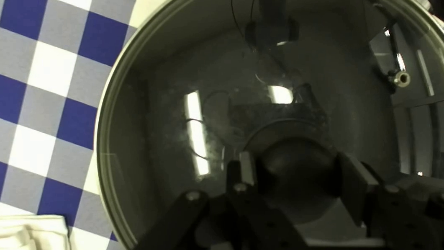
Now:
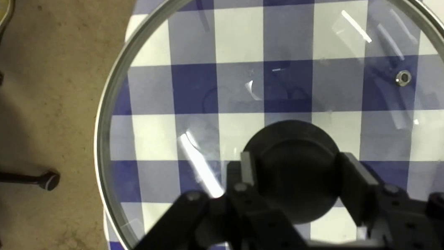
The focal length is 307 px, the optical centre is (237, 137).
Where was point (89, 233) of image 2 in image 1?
out of view
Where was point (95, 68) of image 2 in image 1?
out of view
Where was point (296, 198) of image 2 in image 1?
moved
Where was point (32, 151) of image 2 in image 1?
out of view
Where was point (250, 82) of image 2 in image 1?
out of view
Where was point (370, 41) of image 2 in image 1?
out of view
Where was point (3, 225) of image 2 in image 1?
out of view
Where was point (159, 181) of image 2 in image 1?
out of view
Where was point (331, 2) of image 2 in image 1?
out of view
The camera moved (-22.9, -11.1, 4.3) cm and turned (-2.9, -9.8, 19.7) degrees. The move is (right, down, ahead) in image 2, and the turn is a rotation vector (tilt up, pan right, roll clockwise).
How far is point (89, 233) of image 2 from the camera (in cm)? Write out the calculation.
In image 1: out of view, so can't triangulate
Depth ~ 126.4 cm
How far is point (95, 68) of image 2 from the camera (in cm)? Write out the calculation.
In image 1: out of view, so can't triangulate
Depth ~ 112.0 cm
